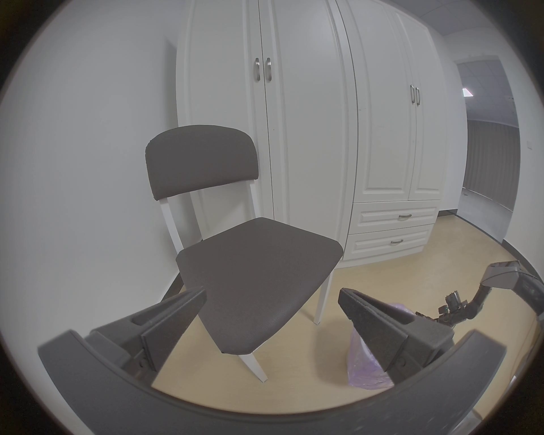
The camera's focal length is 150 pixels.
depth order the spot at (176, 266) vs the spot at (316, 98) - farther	spot at (176, 266)
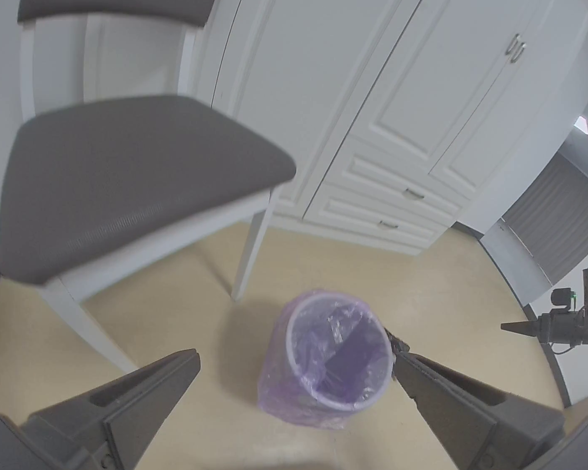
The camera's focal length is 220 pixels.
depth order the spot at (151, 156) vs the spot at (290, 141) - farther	spot at (290, 141)
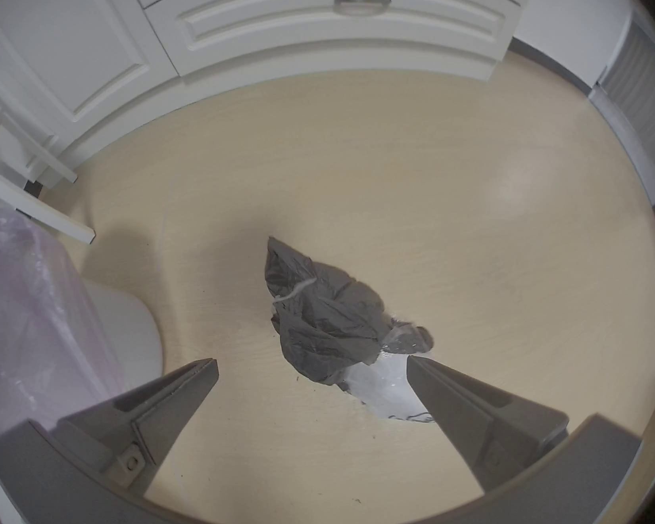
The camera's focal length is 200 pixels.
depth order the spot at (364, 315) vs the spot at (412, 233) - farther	spot at (412, 233)
